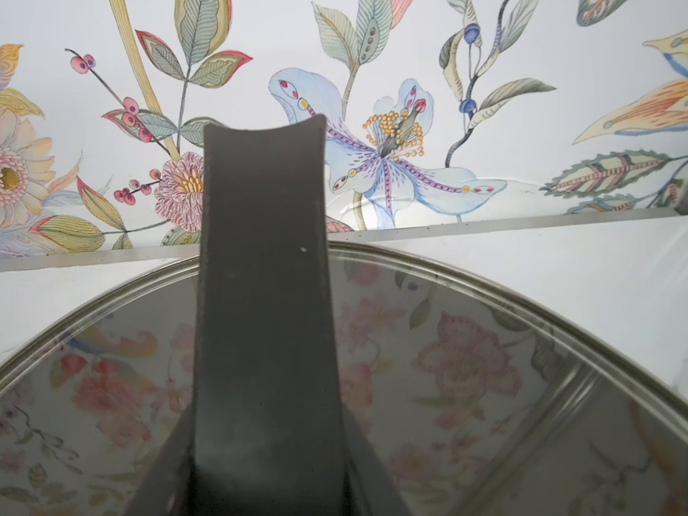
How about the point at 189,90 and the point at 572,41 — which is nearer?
the point at 189,90

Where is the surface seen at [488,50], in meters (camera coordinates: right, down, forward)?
(0.109, -0.152, 0.302)

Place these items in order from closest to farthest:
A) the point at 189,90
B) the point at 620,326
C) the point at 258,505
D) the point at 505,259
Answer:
the point at 258,505
the point at 189,90
the point at 620,326
the point at 505,259

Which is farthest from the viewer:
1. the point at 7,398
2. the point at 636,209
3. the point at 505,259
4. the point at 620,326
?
the point at 636,209

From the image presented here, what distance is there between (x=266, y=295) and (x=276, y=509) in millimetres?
37

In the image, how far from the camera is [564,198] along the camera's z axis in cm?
40.7

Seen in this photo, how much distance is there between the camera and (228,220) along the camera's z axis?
8.8 cm

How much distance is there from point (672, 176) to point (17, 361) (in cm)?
53.0

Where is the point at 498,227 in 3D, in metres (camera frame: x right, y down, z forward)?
(0.142, -0.030, 0.390)

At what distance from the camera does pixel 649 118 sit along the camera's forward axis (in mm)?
365

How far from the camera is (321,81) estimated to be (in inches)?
11.51

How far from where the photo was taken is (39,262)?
31.0cm

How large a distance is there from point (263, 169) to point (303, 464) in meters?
0.064

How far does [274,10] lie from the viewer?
9.86 inches

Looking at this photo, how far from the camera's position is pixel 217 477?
0.069 m

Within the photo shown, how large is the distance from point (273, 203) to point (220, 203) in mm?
14

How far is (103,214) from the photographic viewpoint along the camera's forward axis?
0.322 m

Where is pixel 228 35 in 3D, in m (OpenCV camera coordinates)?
(-0.087, -0.158, 0.254)

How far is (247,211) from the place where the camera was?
0.090 meters

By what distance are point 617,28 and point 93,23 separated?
1.283 feet

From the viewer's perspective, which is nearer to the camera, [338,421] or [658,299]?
[338,421]

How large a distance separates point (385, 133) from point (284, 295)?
280 mm

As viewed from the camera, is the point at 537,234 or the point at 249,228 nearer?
the point at 249,228
